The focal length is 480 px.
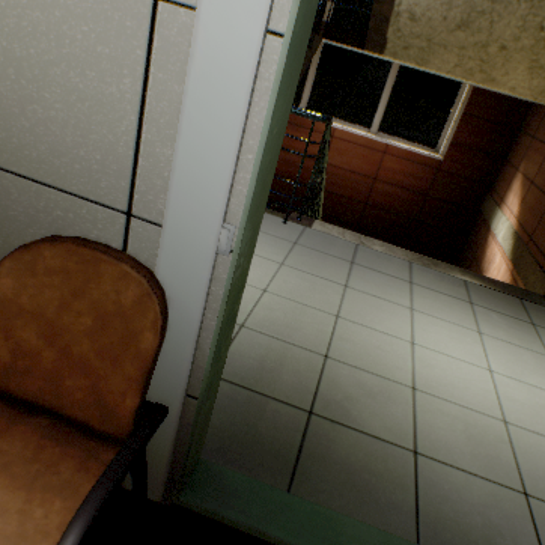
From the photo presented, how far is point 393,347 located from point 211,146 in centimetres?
216

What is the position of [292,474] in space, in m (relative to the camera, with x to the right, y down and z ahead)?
(0.08, 0.80, 1.84)

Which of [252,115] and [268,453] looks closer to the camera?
[252,115]

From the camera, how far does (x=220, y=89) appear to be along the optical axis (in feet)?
3.45

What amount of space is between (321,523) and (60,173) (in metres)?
1.40

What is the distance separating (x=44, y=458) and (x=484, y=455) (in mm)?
1951

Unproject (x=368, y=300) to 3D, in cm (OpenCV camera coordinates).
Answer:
(68, 21, 343)

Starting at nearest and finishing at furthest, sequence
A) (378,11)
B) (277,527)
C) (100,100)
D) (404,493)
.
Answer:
(100,100), (277,527), (404,493), (378,11)

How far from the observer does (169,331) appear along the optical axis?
1.32m

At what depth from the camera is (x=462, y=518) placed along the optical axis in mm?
1863

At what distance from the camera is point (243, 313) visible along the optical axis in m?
2.83

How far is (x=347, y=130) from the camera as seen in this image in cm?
882

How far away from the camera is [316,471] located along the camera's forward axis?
1888 millimetres

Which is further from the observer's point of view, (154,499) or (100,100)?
(154,499)

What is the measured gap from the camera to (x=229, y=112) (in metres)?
1.06

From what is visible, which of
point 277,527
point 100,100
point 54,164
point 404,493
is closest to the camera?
point 100,100

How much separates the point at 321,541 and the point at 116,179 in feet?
4.33

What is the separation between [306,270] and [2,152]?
2560mm

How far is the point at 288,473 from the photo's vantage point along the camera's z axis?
1.84 meters

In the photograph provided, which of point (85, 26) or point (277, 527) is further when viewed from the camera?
point (277, 527)

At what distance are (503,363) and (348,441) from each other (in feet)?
5.09

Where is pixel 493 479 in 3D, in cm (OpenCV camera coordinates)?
(98, 93, 210)

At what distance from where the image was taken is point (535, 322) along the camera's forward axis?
385 centimetres
